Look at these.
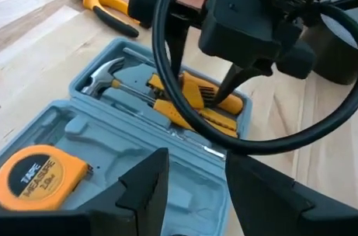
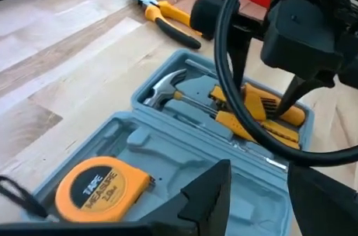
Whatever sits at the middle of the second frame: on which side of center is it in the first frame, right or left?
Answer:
Left.
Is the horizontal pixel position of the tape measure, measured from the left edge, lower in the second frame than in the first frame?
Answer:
No.
